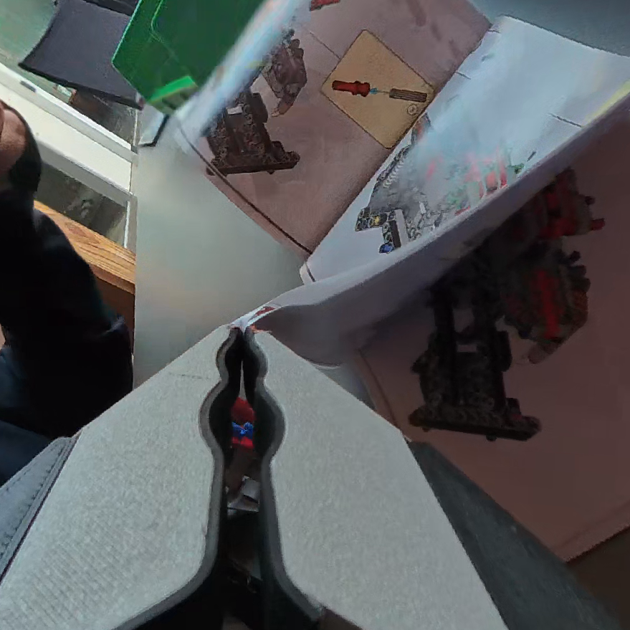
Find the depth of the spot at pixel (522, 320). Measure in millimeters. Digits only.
195
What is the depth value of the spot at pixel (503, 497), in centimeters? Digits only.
16.8
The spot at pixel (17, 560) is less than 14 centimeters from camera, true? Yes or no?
yes
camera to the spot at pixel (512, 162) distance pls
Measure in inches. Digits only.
8.6
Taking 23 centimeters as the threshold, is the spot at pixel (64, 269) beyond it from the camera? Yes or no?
yes
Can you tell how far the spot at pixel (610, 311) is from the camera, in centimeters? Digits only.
17.4
